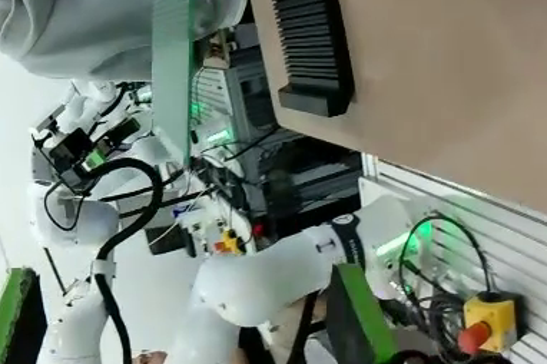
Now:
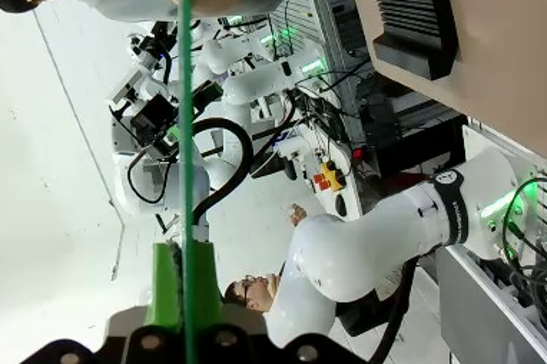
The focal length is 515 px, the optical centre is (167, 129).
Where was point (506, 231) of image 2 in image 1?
[402, 269]
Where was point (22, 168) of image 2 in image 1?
out of view
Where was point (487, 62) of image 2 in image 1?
[380, 98]
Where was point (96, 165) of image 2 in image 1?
out of view
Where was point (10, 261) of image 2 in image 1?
out of view
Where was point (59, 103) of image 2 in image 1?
out of view
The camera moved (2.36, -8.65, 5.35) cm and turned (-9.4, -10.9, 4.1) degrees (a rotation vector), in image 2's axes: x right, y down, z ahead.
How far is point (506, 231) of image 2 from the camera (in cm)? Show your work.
Match in image 1: (402, 269)
Lens distortion: too large to triangulate
Estimated depth ≈ 71.9 cm
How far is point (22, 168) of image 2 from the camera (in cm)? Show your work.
Match in image 1: out of view, so can't triangulate
Estimated depth ≈ 519.8 cm
